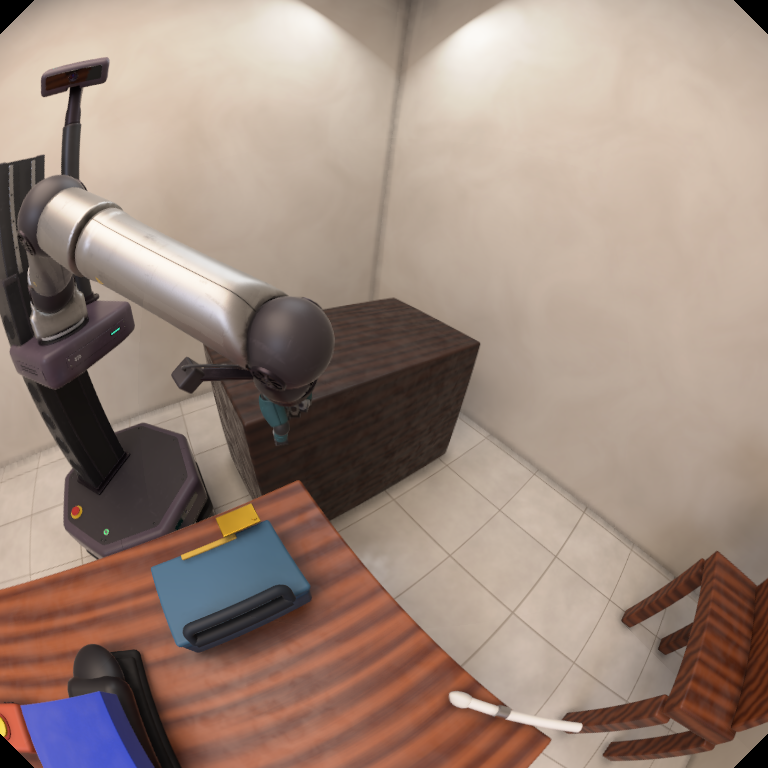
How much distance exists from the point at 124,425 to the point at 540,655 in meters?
1.96

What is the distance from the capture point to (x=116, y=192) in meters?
0.73

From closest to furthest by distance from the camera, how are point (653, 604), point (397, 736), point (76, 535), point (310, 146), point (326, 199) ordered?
point (397, 736) → point (76, 535) → point (653, 604) → point (310, 146) → point (326, 199)

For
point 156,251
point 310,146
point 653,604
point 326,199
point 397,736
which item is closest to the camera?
point 156,251

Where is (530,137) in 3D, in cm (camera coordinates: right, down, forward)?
(56.1, -94.4, 84.2)

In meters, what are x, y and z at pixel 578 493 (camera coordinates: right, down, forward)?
(0.862, 0.485, 1.143)

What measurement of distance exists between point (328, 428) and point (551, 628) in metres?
0.96

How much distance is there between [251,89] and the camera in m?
0.81

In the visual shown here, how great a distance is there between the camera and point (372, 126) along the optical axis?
1.24m

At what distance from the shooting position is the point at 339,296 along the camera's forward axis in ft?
5.69

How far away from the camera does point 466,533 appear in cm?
101.1

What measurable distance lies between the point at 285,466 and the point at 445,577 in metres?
0.63

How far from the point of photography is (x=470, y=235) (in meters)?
1.23

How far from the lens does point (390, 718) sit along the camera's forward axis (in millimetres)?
256

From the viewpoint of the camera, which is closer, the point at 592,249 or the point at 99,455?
the point at 99,455

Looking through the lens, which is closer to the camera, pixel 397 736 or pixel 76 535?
pixel 397 736

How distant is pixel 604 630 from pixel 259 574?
113.8 centimetres

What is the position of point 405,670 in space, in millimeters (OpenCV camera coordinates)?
(32, 422, 324)

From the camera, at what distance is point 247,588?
0.35 m

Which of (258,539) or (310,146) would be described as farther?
(310,146)

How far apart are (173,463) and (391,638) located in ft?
2.62

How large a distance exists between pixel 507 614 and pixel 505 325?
1106 millimetres

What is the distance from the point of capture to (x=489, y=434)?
58.16 inches
